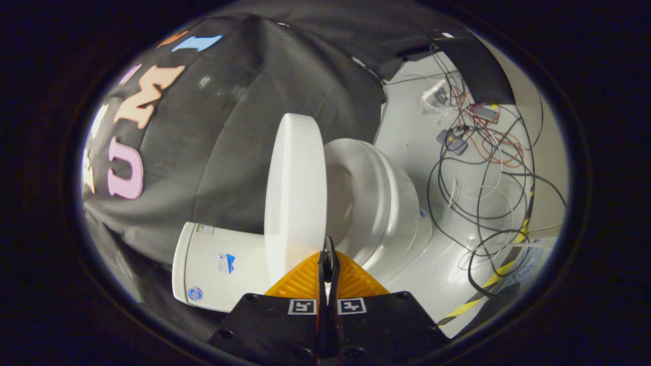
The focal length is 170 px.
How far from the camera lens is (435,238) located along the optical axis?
0.424m

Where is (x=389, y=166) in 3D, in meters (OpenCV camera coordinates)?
(0.083, -0.037, 0.215)

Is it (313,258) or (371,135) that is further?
(371,135)

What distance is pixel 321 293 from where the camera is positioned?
76 millimetres

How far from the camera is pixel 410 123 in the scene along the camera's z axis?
60.7 centimetres

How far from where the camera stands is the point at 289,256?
0.127 m

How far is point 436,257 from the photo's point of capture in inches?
15.62

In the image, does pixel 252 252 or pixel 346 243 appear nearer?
pixel 346 243

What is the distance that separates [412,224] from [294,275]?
0.649 ft

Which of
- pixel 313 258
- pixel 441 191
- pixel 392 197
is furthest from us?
pixel 441 191

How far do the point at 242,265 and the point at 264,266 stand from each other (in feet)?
0.203

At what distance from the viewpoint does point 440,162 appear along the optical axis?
0.471 m

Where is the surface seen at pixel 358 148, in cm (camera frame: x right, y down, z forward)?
(4.5, -7.4, 25.2)

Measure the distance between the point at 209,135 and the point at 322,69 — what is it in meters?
0.594

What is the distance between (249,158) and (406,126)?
2.197 feet

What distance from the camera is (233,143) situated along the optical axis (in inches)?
21.12

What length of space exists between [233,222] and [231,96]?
59.0 cm

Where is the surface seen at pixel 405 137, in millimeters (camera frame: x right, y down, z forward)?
(319, -253, 622)

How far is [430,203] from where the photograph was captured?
0.476m

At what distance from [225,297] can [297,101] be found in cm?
80.4

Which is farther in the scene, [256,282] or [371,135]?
[371,135]

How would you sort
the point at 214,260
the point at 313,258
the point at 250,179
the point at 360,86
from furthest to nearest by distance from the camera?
1. the point at 360,86
2. the point at 250,179
3. the point at 214,260
4. the point at 313,258

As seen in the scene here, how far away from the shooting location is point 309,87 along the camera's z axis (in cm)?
59.4
